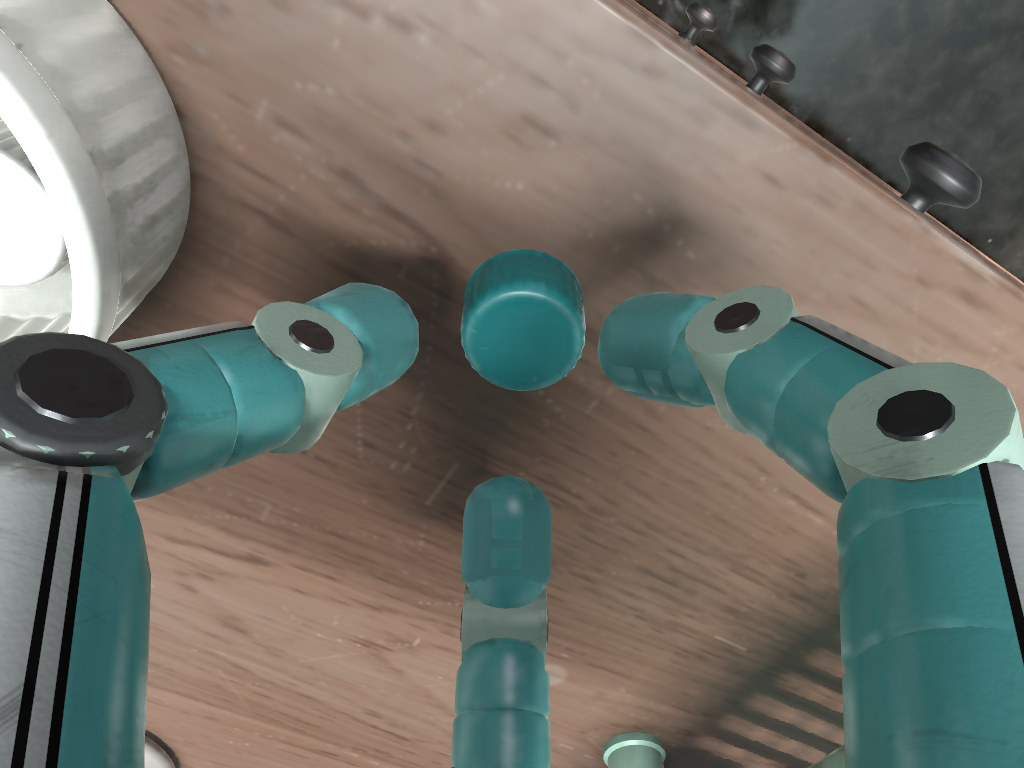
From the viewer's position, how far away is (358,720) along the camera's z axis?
264 mm

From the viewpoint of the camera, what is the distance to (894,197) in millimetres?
155

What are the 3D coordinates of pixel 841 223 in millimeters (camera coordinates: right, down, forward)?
(71, -35, 156)

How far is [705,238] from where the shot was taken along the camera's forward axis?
159mm

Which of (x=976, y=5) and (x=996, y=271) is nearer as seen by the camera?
(x=996, y=271)

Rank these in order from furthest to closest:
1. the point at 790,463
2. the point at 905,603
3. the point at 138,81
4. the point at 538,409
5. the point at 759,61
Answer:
the point at 759,61 > the point at 538,409 > the point at 138,81 > the point at 790,463 > the point at 905,603

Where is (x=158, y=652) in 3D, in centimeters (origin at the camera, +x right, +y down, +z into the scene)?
(-11.9, 9.1, 24.4)

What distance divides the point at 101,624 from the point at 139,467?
23 millimetres

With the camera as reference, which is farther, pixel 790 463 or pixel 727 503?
pixel 727 503

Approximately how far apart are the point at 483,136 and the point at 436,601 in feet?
0.47

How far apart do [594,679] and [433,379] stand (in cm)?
13.2

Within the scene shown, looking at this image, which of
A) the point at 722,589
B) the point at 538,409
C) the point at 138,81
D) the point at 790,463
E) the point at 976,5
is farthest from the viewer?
the point at 976,5

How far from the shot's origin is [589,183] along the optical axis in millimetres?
152

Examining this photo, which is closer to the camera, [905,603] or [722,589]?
[905,603]

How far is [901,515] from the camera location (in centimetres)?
6.6

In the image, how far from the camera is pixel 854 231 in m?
0.16

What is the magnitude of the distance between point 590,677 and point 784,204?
0.559 feet

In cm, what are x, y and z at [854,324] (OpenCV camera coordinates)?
(8.1, -1.4, 17.0)

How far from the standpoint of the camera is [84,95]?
4.56 inches

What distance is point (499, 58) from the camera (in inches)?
5.47

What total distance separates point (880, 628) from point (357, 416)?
0.478 ft

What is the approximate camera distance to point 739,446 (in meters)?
0.19

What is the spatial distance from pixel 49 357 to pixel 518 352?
9.5 centimetres
